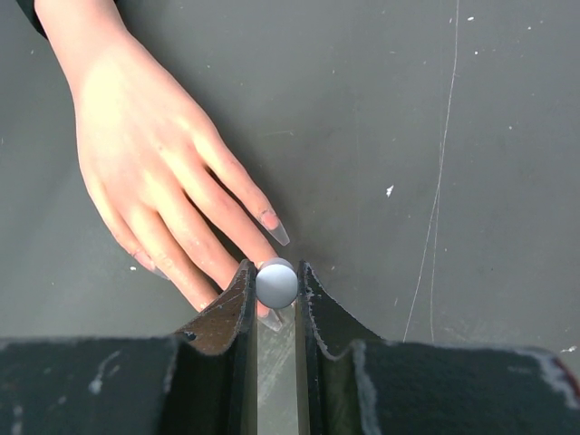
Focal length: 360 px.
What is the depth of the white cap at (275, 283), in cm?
12.6
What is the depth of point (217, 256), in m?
0.182
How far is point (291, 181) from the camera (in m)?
0.206
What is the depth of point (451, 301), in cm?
18.1
